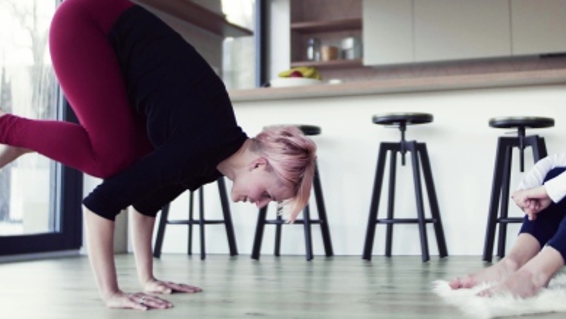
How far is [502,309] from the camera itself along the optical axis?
58.8 inches

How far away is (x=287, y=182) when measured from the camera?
65.1 inches

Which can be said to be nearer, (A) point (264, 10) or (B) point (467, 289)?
(B) point (467, 289)

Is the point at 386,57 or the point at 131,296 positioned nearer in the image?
the point at 131,296

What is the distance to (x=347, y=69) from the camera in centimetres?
645

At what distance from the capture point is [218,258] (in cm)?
354

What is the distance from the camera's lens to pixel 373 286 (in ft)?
7.10

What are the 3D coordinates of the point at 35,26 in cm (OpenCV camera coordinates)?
(-127, -68, 372)

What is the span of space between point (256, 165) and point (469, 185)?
6.76 feet

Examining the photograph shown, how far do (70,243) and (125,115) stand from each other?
2308 mm

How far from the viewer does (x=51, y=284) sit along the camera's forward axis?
2377 millimetres

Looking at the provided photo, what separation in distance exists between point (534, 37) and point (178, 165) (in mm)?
4641

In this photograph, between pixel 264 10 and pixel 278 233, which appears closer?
pixel 278 233

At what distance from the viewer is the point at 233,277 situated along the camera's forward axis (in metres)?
2.53

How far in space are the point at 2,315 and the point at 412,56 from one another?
15.5 ft

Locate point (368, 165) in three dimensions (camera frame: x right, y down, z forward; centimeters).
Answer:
(45, 3, 366)

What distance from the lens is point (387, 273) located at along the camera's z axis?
2.59m

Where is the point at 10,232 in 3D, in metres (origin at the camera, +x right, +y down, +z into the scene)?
(-1.31, 0.35, 3.54)

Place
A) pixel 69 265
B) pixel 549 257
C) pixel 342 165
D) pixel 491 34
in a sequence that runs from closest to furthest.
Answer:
pixel 549 257, pixel 69 265, pixel 342 165, pixel 491 34

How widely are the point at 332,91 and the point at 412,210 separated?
732 mm

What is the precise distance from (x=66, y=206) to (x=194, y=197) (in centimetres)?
67

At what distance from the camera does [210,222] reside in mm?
3685

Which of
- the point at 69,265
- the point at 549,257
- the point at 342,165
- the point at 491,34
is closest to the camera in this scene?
the point at 549,257
